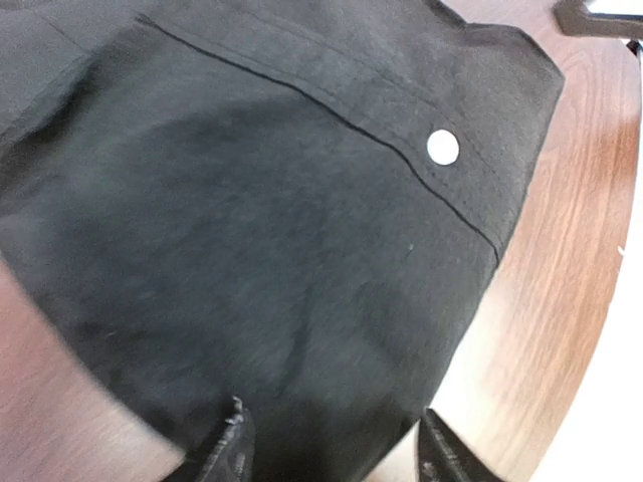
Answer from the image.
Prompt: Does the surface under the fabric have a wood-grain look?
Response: Yes, it does.

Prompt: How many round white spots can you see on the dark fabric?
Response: There is one round white spot on it.

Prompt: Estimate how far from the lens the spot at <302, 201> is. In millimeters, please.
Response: 130 mm.

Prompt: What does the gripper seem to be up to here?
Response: Possibly handling or folding a dark cloth.

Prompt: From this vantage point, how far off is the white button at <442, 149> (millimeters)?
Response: 148 mm.

